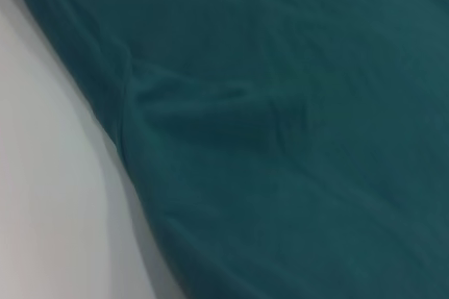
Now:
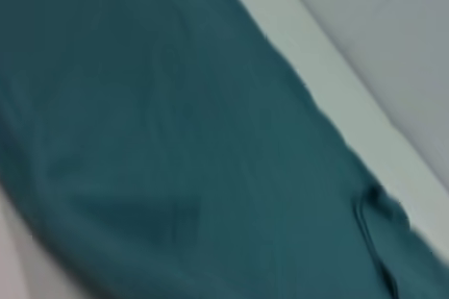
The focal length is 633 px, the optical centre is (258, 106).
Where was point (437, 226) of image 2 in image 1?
out of view
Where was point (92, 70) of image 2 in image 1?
[324, 175]
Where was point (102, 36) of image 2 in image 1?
[322, 116]
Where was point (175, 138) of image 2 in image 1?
[439, 238]
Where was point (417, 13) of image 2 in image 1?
out of view
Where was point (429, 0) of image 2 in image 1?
out of view
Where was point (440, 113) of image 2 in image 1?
out of view
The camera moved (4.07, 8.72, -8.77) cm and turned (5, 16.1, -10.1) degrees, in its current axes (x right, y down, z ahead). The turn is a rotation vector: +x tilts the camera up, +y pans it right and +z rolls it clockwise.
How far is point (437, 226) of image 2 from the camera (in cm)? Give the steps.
In image 1: out of view, so can't triangulate
Depth ≈ 79.4 cm
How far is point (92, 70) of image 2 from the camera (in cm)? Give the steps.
In image 1: (324, 175)
Lens distortion: small
Without the rotation = (324, 175) rotated by (-5, -16.1, 10.1) degrees = (127, 228)
Parallax in y = 228 - 70 = 158 px
Pixels from centre = 228 - 106 = 122 px
Depth = (focal length * move down - pixels from centre * move ahead) / parallax = (633 * 8.72 - 122 * (-8.77)) / 158 = (5519.76 - (-1069.94)) / 158 = 6589.7 / 158 = 41.7 cm
